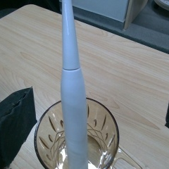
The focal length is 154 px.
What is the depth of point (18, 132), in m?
0.073
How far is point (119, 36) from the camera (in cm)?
38.9
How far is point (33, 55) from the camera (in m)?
0.345
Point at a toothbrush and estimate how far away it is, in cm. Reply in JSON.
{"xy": [75, 106], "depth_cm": 13.7}
